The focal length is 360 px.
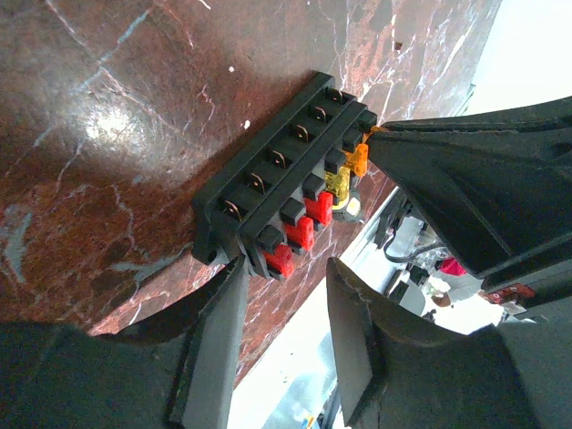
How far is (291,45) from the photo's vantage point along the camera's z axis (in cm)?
14.4

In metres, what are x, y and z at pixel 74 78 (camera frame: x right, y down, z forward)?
(-0.049, -0.031, 0.082)

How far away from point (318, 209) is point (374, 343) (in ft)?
0.285

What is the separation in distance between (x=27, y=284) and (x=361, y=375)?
0.088m

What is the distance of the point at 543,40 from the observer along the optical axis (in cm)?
52.5

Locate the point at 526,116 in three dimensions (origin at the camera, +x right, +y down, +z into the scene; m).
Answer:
(0.090, -0.037, 0.132)

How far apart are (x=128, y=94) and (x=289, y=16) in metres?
0.073

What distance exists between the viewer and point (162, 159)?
4.48 inches

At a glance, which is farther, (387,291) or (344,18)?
(387,291)

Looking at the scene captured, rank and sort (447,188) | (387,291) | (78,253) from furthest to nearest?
1. (387,291)
2. (447,188)
3. (78,253)

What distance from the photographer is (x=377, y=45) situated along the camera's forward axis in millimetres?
214

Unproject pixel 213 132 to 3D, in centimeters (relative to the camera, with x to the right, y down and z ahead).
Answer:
(-2.6, -2.9, 12.8)

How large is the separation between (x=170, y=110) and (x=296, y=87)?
0.070 metres

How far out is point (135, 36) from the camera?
8.9cm

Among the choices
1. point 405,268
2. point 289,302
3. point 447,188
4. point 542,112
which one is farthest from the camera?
point 405,268

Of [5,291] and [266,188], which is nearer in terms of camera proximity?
[5,291]

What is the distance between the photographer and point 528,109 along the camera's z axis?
134 mm

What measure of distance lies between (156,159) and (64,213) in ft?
0.100

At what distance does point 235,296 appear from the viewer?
0.396ft

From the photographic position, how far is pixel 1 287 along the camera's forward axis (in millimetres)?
88

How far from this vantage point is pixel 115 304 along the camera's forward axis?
12.3cm

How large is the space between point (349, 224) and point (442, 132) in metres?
0.189

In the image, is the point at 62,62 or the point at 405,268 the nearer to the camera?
the point at 62,62
